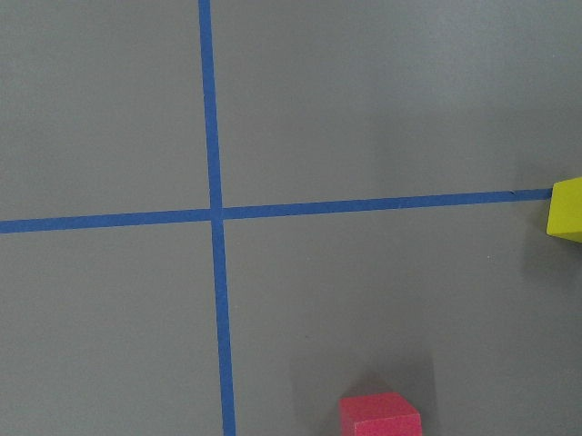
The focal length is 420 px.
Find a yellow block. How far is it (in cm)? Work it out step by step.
Position in the image: (566, 209)
Edges: (564, 181), (564, 238)
Apparent span = 238 - 181 = 57 px
Actual span ≈ 5.1 cm
Depth = focal length × actual span / apparent span = 420 × 5.1 / 57 = 37.6 cm
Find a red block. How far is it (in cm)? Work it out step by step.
Position in the image: (381, 417)
Edges: (339, 413), (419, 413)
Apparent span = 419 - 339 = 80 px
Actual span ≈ 6.3 cm
Depth = focal length × actual span / apparent span = 420 × 6.3 / 80 = 33.1 cm
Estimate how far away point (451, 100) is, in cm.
38.4
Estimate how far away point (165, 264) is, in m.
0.346
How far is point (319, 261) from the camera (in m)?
0.361
